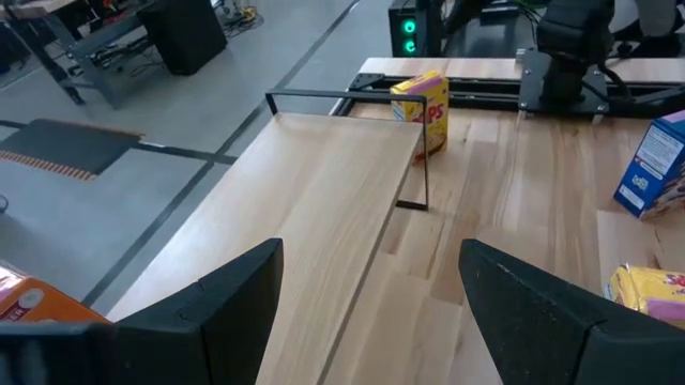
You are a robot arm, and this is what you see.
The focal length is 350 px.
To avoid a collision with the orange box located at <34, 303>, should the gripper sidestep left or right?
Right

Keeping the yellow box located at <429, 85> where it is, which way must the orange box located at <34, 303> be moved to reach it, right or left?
Right

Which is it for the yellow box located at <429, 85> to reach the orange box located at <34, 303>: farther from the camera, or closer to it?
Closer

